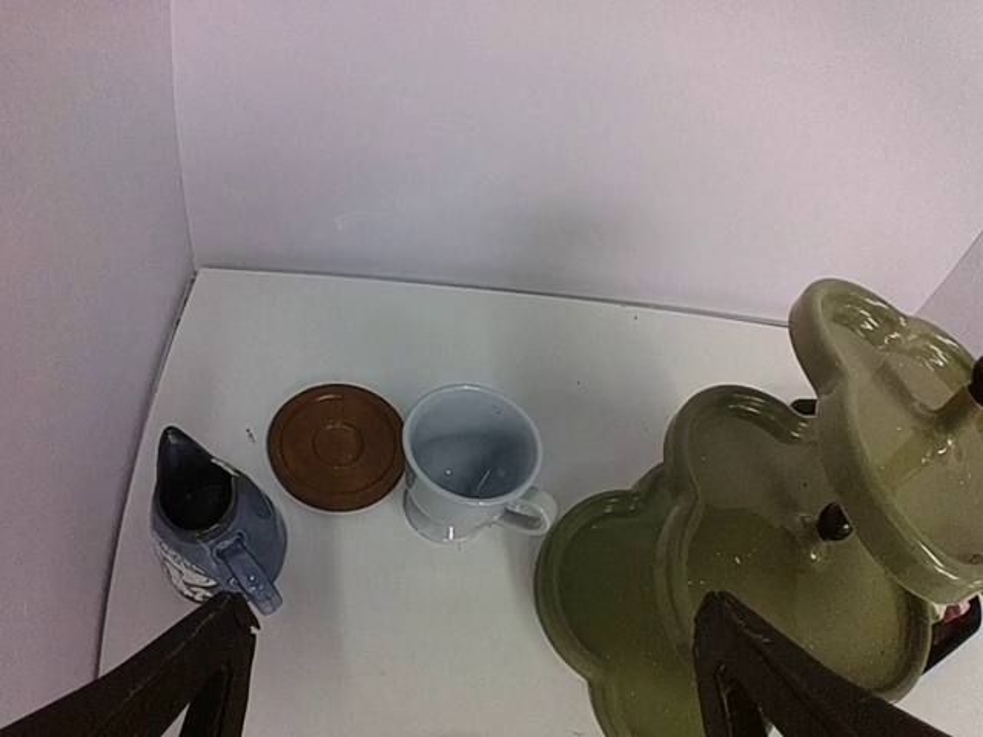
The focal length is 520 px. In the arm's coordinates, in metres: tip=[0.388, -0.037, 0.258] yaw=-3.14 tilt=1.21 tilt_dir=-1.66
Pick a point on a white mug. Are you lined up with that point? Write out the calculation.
White mug: pixel (469, 461)
Spot straight below the gripper: (380, 713)
Gap right in the picture ~ 0.044 m
Gap up in the picture ~ 0.175 m
Picture right, in the arm's axes = (cos(yaw), sin(yaw)) = (cos(-3.14), sin(-3.14)) = (-1.000, -0.002)
Picture up, in the arm's axes = (-sin(yaw), cos(yaw)) = (0.002, -1.000)
Move = gap right * picture right + gap up * picture up = 0.044 * (-1.000, -0.002) + 0.175 * (0.002, -1.000) = (-0.044, -0.175) m
Target = tip + move = (0.388, -0.037) + (-0.044, -0.175) = (0.344, -0.212) m
Distance to move = sqrt((-0.044)**2 + (-0.175)**2) = 0.180 m
Lined up (within 0.02 m)? 0.180 >= 0.02, so no
